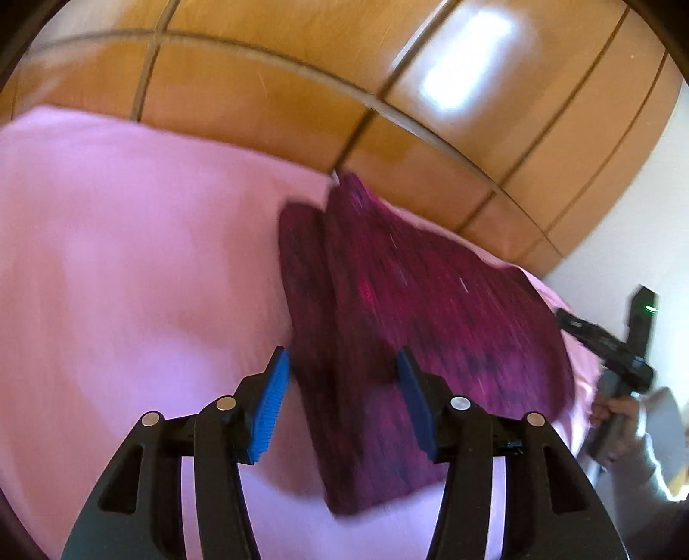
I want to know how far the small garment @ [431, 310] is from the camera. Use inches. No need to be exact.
6 inches.
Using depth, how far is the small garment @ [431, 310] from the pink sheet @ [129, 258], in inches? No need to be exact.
9 inches.
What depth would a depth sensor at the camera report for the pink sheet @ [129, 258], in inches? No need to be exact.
6 inches.
